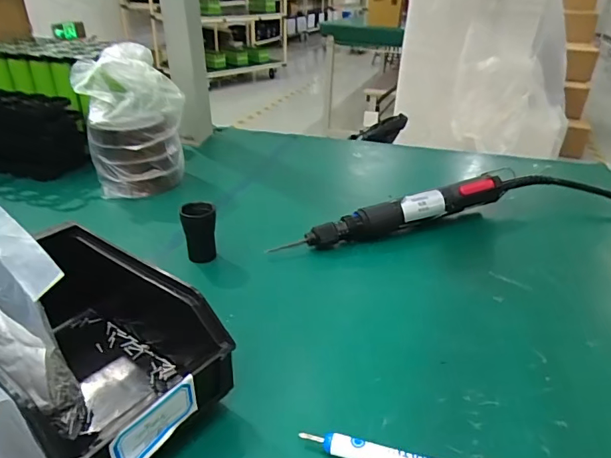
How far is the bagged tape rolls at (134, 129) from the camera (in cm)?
57.6
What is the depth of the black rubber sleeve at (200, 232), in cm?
43.4
